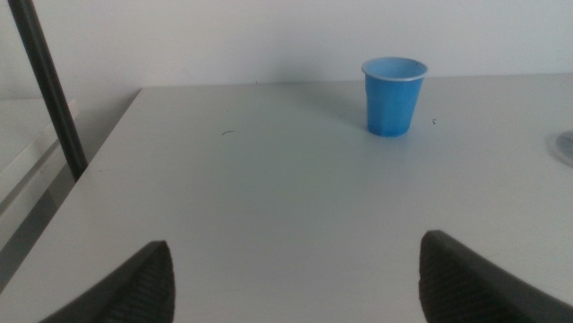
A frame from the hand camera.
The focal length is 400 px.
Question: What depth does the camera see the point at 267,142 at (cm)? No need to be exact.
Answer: 49 centimetres

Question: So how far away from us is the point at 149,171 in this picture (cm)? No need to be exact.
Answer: 44 centimetres

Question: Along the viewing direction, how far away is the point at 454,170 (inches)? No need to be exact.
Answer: 17 inches

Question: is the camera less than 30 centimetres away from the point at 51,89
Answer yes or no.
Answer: no

